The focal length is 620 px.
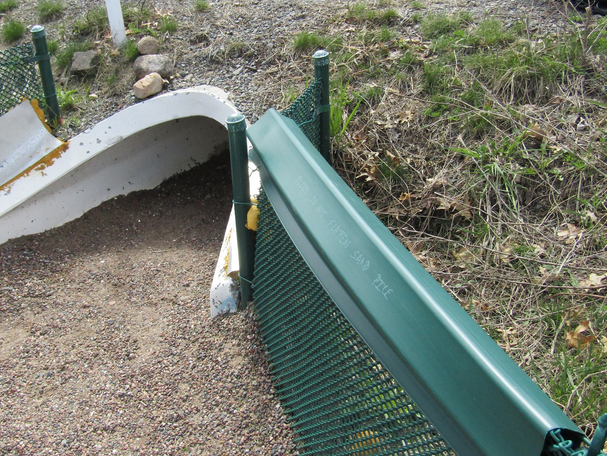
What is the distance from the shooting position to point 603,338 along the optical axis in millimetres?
2711

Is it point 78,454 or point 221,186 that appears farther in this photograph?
point 221,186

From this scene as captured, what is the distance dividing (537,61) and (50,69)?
10.6 ft

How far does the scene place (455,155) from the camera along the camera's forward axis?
3.50 metres

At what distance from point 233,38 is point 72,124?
1.35 meters

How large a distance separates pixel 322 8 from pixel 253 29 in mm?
556

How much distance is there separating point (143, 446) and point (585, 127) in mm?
2732

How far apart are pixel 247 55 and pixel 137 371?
2.49m

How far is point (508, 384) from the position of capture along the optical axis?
4.08ft

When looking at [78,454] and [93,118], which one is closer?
[78,454]

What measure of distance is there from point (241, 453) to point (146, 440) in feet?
1.30

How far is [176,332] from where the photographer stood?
309cm

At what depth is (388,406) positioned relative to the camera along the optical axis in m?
1.70

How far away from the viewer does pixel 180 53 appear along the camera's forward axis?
181 inches

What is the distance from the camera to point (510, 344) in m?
2.75

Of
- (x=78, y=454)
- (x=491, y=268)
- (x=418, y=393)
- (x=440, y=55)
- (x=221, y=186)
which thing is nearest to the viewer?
(x=418, y=393)

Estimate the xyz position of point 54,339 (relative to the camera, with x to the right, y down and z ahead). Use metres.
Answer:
(-1.29, 0.58, 3.20)

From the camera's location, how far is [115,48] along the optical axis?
4.76 m

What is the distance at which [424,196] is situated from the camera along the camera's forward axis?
341 cm

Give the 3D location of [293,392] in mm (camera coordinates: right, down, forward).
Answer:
(-43, 633, 2456)

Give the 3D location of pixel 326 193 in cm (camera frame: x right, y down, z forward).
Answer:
(7, -10, 189)

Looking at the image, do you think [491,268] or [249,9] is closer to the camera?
[491,268]

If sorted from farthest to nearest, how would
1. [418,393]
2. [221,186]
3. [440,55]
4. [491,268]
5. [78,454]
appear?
[221,186], [440,55], [491,268], [78,454], [418,393]
